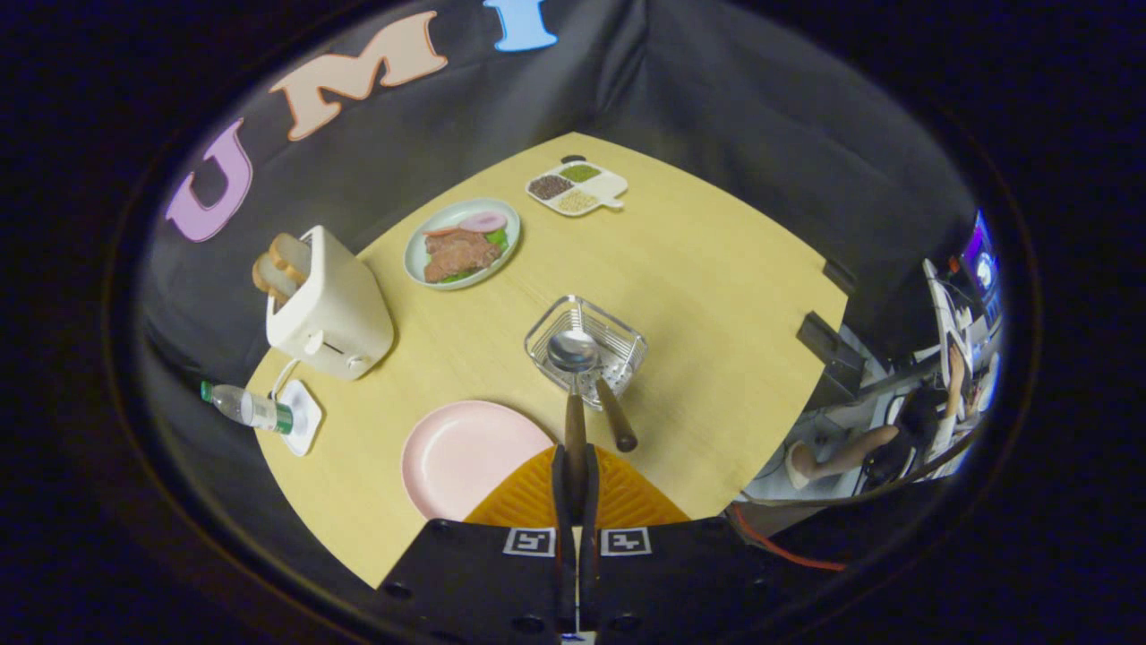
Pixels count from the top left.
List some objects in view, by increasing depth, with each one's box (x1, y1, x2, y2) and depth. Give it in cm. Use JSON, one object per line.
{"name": "pink plate", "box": [401, 400, 552, 520], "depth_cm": 28.8}
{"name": "cooked meat", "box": [424, 231, 501, 283], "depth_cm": 37.7}
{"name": "white divided dish", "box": [405, 198, 521, 290], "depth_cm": 41.4}
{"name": "white divided dish", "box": [526, 160, 629, 217], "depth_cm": 46.7}

